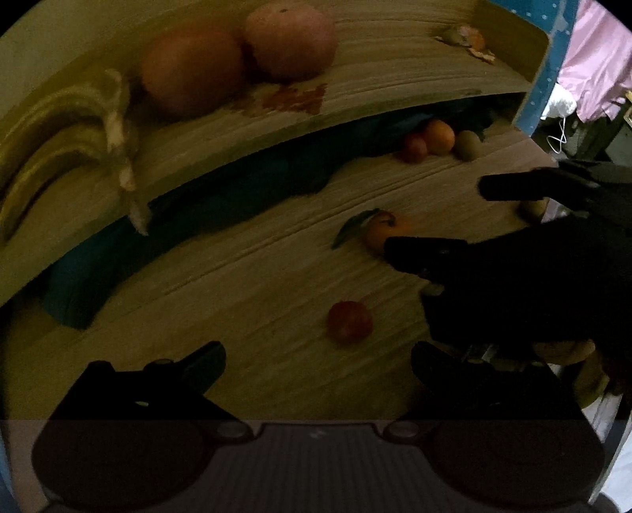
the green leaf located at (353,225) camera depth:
8 in
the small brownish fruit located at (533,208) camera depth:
8 in
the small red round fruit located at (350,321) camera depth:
6 in
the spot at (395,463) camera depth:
2 in
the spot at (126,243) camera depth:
6 in
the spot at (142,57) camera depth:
5 in
